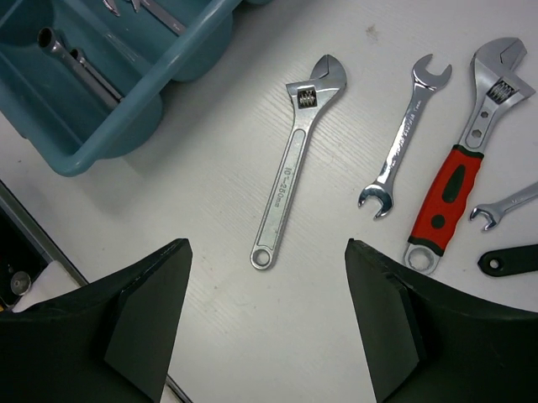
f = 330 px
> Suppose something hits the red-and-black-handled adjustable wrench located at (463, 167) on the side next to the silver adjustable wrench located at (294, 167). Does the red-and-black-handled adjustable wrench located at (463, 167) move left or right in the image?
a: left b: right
b
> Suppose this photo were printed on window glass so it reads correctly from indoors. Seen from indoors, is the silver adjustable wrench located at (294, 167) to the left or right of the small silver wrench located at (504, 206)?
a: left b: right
a
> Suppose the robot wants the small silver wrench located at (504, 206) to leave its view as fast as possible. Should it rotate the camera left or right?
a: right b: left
b
